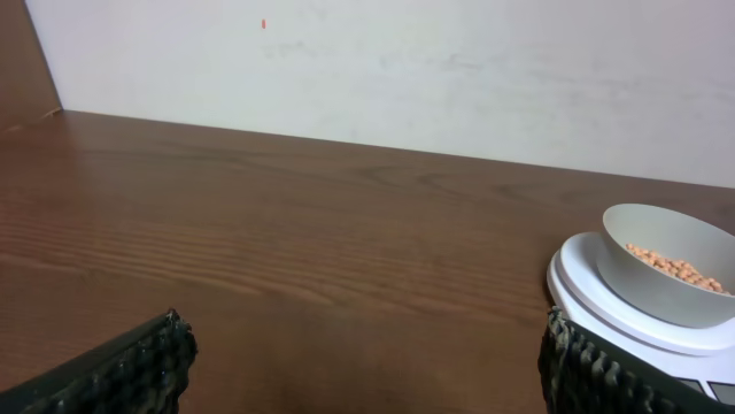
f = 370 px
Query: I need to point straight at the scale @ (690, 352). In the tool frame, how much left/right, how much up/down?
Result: Go 23.8 cm right and 14.5 cm down.
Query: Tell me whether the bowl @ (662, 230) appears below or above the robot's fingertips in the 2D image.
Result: The bowl @ (662, 230) appears above the robot's fingertips in the 2D image.
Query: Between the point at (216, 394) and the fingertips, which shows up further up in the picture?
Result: In the picture, the fingertips appear further up.
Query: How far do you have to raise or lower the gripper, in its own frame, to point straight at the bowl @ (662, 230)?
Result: Move the gripper 9.7 cm down.
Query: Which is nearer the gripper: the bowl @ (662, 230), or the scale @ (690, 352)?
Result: The nearer one: the scale.
